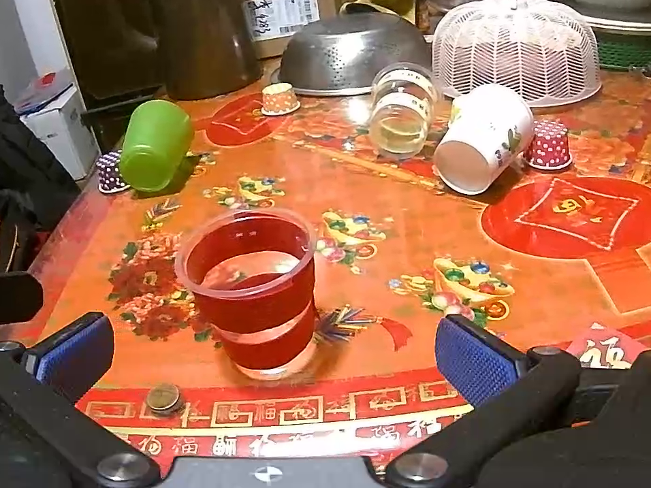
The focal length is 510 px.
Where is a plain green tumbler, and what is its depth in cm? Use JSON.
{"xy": [159, 131], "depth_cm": 49.4}
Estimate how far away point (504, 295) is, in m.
0.298
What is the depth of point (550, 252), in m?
0.318
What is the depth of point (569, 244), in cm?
32.0
